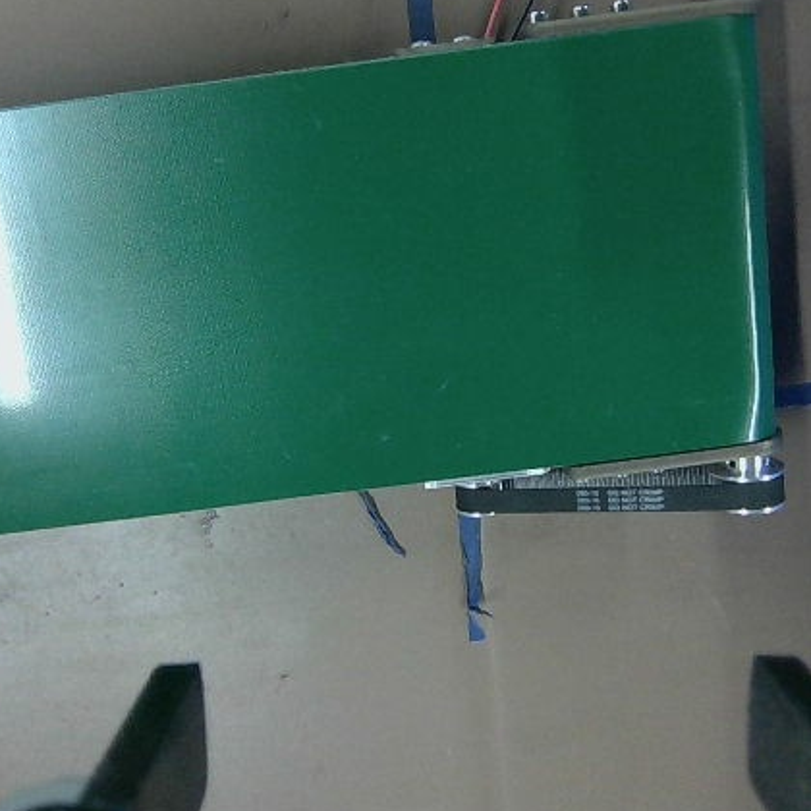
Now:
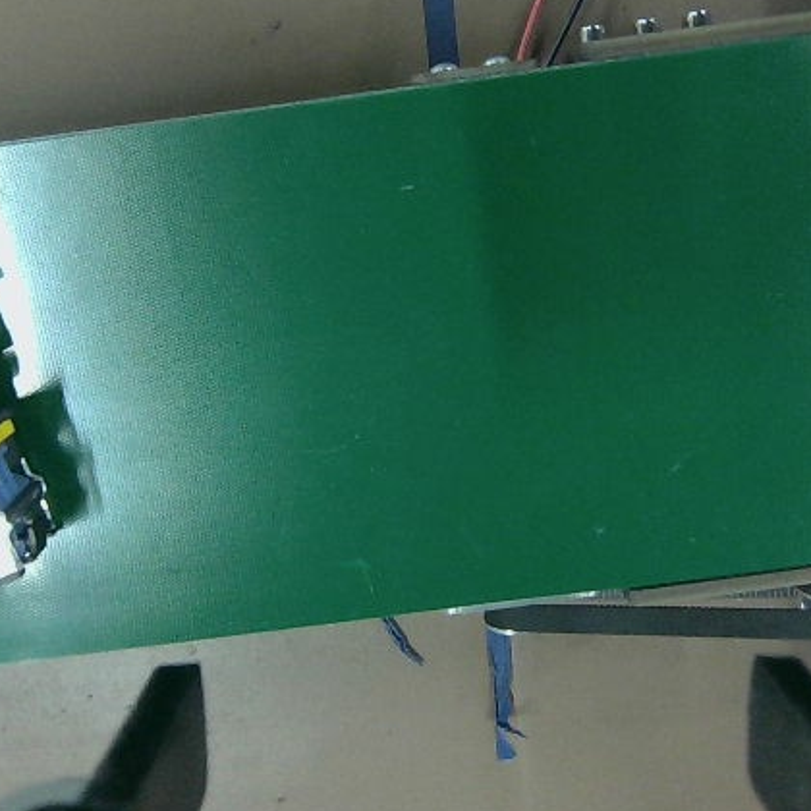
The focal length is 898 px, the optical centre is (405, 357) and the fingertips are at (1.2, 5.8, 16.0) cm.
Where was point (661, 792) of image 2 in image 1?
[608, 669]
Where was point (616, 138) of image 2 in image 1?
[555, 99]
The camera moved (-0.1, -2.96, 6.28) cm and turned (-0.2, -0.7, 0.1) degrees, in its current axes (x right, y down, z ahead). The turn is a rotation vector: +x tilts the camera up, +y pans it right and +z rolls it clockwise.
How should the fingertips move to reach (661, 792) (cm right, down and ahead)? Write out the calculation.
Match in image 1: (608, 669)
Lens distortion: small
Without the rotation = (608, 669) rotated by (0.2, 0.7, -0.1) degrees = (620, 666)
Parallax in y = 666 - 792 = -126 px
Pixels from centre = 666 - 357 = 309 px
Depth = (focal length × move down - pixels from centre × move ahead) / parallax = (898 × (-2.96) - 309 × 6.28) / (-126) = (-2658.08 - 1940.52) / (-126) = -4598.6 / (-126) = 36.5 cm
Right of the camera = (x - centre x) × depth / focal length = (661 - 405) × 36.5 / 898 = 10.4 cm
Down from the camera = (y - centre y) × depth / focal length = (792 - 357) × 36.5 / 898 = 17.7 cm
From the fingertips = (right, down, depth) - fingertips = (10.4, 17.7, 36.5) - (1.2, 5.8, 16.0) = (9.2, 11.9, 20.5) cm
Between the fingers? no
